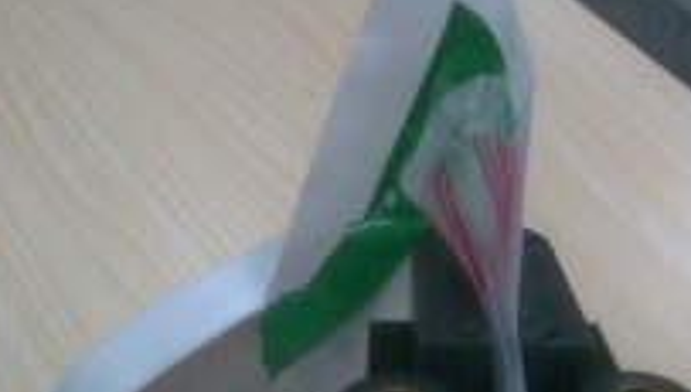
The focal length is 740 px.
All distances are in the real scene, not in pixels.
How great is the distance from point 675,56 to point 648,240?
1175 mm

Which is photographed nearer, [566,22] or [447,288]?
[447,288]

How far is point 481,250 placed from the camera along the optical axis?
3.58 inches

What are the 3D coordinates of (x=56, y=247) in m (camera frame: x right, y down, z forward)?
(-0.127, 0.023, 0.336)

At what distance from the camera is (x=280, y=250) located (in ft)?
0.367

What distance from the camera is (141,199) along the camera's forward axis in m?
0.355

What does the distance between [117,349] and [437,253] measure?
0.179 ft

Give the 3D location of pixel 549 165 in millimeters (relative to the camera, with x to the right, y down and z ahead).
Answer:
(110, -16, 391)

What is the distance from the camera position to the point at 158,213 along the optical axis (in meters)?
0.352

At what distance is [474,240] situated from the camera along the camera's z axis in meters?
0.092

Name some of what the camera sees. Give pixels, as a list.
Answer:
- curved white band (131, 369)

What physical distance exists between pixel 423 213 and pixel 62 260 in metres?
0.266

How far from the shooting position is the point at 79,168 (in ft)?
1.193

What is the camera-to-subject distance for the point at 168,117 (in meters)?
0.389

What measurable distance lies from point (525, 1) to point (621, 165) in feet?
0.454

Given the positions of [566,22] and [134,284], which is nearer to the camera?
[134,284]

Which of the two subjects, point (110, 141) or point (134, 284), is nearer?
point (134, 284)

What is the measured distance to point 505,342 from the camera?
79 mm
